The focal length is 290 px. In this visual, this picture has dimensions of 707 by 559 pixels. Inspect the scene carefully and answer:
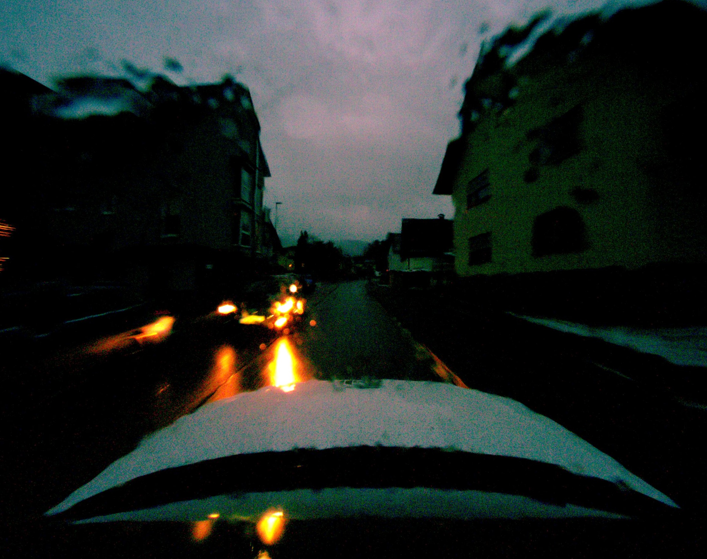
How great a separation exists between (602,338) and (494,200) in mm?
9176

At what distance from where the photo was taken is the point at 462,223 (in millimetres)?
15451

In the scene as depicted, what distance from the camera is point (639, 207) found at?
679 centimetres

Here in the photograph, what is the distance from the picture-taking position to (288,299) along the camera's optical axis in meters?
7.59

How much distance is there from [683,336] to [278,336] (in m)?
7.41

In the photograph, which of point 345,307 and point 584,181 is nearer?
point 584,181

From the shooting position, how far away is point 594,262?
7948 millimetres

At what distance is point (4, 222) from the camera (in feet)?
18.6

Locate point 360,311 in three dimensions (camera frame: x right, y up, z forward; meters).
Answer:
(0.25, -1.19, 11.06)

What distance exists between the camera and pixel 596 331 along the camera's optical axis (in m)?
4.58

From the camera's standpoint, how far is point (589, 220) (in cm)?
807

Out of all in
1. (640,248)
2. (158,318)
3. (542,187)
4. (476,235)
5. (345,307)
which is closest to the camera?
(158,318)

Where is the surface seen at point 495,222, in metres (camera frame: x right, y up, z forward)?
(6.08, 2.42, 12.46)

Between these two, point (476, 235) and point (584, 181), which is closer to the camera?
point (584, 181)

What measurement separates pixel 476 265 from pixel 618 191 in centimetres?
709

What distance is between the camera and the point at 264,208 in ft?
77.6

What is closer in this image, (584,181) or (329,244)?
(584,181)

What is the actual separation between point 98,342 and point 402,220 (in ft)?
133

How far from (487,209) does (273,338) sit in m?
11.0

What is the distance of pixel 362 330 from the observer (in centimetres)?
754

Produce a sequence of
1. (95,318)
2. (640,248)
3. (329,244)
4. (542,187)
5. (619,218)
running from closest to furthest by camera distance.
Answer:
1. (95,318)
2. (640,248)
3. (619,218)
4. (542,187)
5. (329,244)

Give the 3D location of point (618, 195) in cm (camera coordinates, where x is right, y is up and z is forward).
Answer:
(666, 207, 726)

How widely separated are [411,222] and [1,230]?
130 ft
